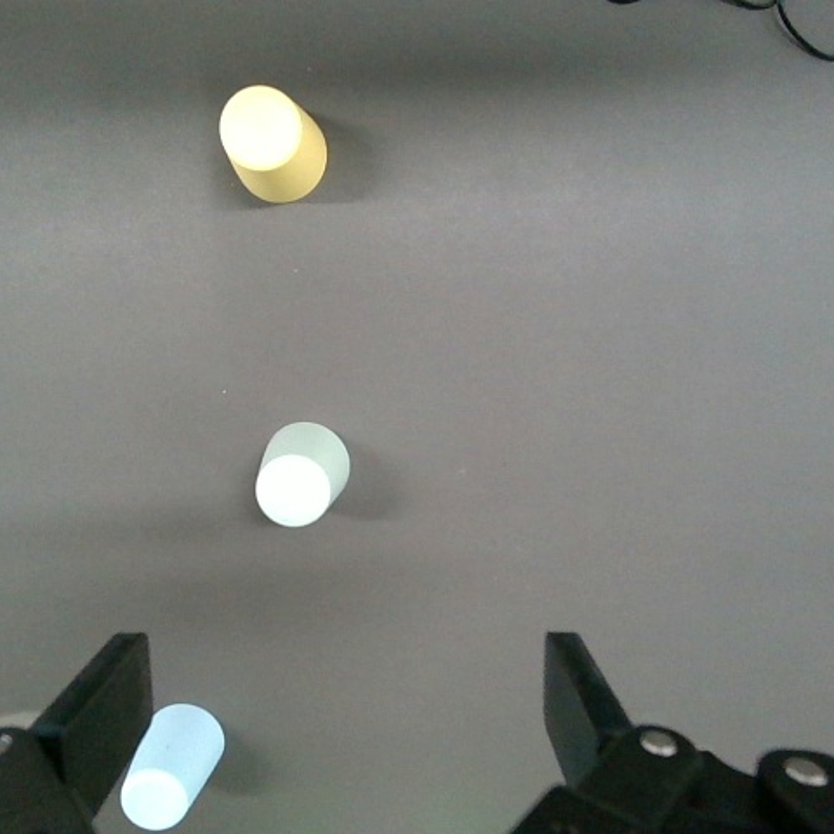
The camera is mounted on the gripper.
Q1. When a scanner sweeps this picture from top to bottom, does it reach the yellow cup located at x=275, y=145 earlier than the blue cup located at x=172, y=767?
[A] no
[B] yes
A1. [B] yes

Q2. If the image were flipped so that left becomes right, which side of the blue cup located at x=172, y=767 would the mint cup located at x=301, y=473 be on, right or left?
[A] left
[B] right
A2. [A] left

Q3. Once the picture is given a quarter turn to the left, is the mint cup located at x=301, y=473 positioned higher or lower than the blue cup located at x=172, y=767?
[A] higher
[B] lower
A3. [A] higher

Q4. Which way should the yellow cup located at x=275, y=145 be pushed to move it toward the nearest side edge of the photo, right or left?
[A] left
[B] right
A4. [A] left

